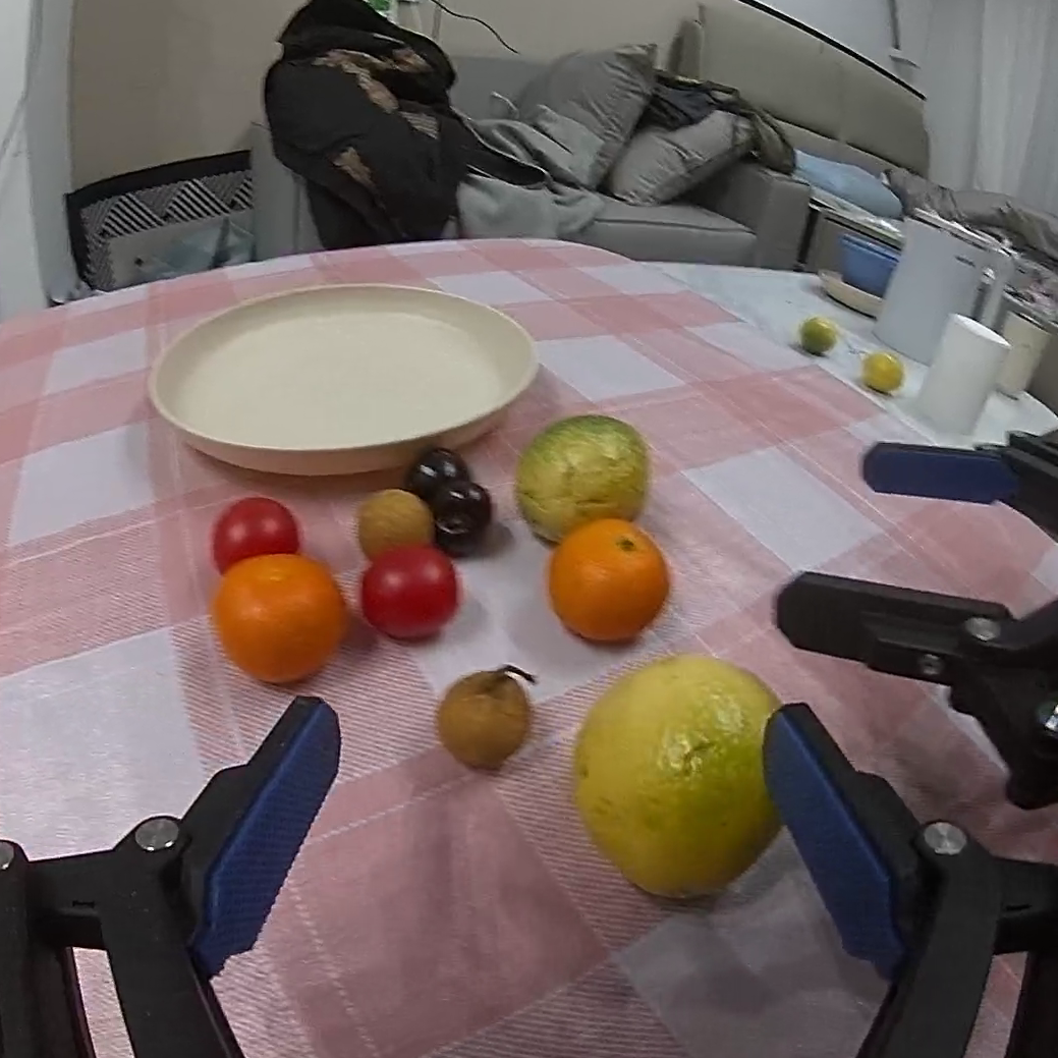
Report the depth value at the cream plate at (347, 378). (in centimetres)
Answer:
31.4 centimetres
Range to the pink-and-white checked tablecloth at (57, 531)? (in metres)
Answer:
0.201 metres
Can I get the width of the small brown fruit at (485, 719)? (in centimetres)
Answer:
2.6 centimetres
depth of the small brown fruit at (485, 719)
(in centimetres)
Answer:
15.3 centimetres
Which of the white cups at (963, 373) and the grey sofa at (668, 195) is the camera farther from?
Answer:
the grey sofa
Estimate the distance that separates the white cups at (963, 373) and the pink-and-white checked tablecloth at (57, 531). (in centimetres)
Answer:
79.0 centimetres
